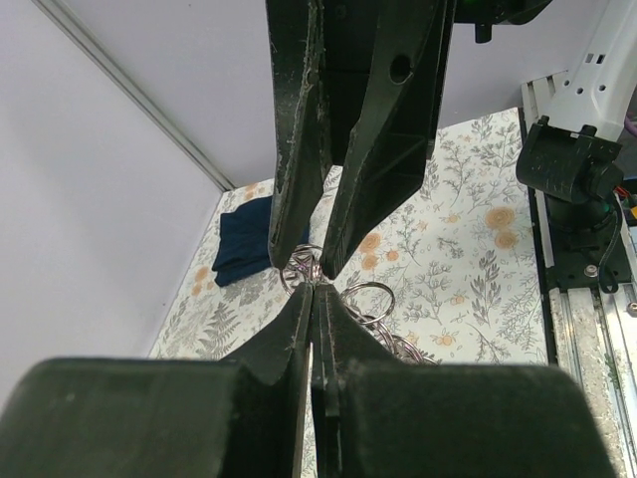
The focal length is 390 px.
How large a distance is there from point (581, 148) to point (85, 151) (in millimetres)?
816

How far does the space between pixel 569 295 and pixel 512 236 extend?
110mm

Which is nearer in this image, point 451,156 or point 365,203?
point 365,203

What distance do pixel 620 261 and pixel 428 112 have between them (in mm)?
396

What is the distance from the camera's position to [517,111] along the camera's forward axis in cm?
65.1

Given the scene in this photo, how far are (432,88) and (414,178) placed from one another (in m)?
0.04

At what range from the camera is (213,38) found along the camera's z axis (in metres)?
0.73

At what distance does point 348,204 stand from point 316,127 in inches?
1.63

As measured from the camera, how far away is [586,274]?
433 mm

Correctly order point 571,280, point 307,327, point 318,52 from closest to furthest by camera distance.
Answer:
1. point 307,327
2. point 318,52
3. point 571,280

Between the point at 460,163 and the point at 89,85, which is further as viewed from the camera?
the point at 89,85

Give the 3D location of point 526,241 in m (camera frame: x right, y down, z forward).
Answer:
(0.269, -0.004, 0.505)

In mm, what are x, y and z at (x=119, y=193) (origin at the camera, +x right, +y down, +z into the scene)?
(-420, -106, 803)

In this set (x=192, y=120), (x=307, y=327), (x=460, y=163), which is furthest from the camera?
(x=192, y=120)

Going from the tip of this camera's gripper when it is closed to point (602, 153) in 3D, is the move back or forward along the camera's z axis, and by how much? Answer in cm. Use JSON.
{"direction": "forward", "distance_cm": 22.7}

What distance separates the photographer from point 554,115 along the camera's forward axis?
39.3cm

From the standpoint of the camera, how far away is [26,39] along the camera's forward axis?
0.69 meters

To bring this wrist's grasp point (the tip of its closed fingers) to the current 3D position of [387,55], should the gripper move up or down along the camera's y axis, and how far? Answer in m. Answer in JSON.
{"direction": "up", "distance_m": 0.085}

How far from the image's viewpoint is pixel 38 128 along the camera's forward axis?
2.253ft

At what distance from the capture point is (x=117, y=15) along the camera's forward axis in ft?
2.40

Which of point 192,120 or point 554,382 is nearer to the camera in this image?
point 554,382

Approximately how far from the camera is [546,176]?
0.40 meters

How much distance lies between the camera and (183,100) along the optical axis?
0.86m

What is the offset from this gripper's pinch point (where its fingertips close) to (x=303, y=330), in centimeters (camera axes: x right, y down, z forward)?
(-0.1, 0.3, -5.3)

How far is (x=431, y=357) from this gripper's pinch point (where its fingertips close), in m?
0.38

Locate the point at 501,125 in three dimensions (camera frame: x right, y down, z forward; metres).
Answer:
(0.305, -0.201, 0.651)
